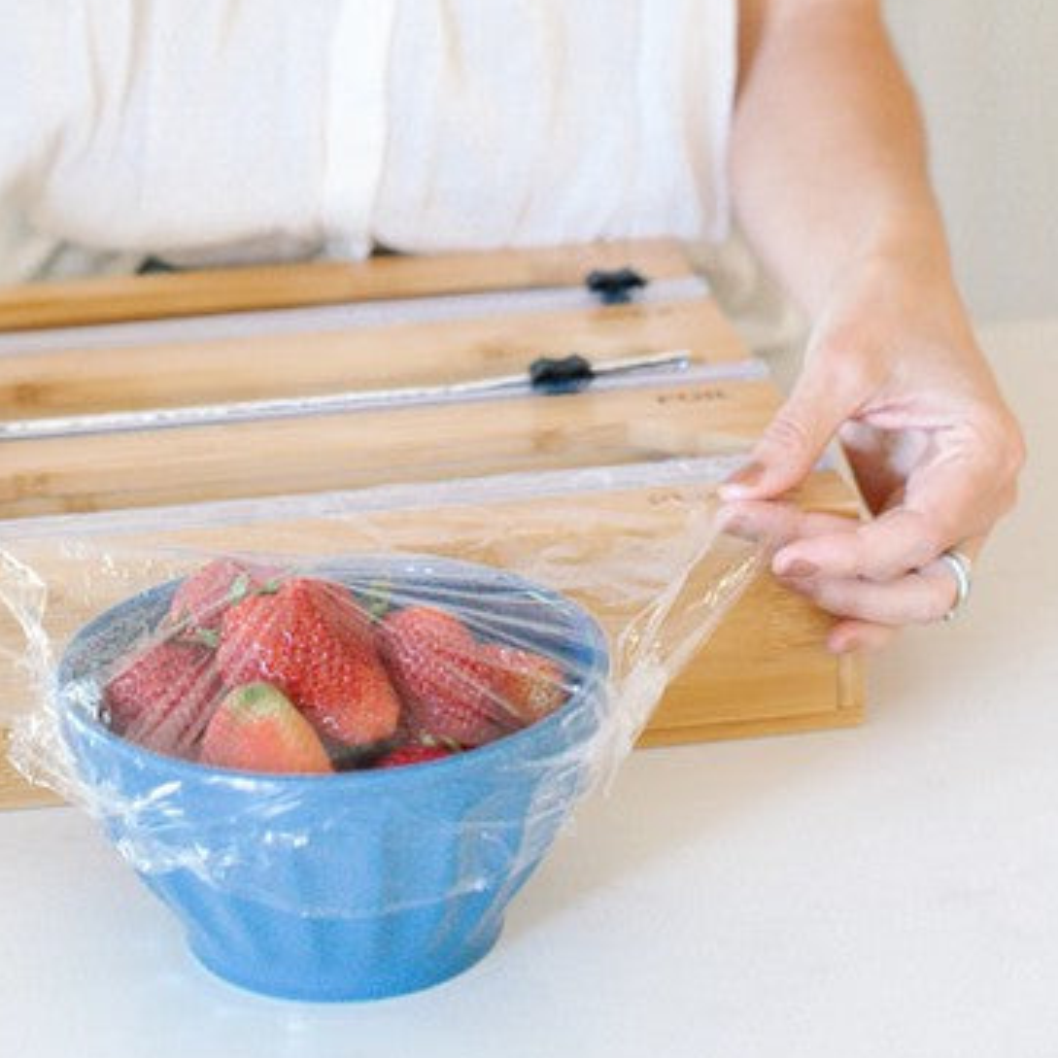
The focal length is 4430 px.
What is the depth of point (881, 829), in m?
1.28
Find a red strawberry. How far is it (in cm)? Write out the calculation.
Location: (313, 657)
Opposite edges: (237, 601), (397, 724)
Apparent size = sqrt((397 - 237)^2 + (724 - 601)^2) = 202 px
Actual size ≈ 5.3 cm
Depth = focal length * actual size / apparent size = 4430 * 5.3 / 202 = 116.2 cm
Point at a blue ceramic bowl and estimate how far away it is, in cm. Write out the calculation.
Location: (345, 832)
Opposite edges: (129, 855), (590, 756)
Apparent size = sqrt((590 - 129)^2 + (855 - 756)^2) = 472 px
Actual size ≈ 12.5 cm
Depth = focal length * actual size / apparent size = 4430 * 12.5 / 472 = 117.3 cm
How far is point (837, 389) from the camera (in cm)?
139.9
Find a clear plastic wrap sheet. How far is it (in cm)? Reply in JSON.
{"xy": [307, 663], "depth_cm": 115.9}
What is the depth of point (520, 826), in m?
1.18
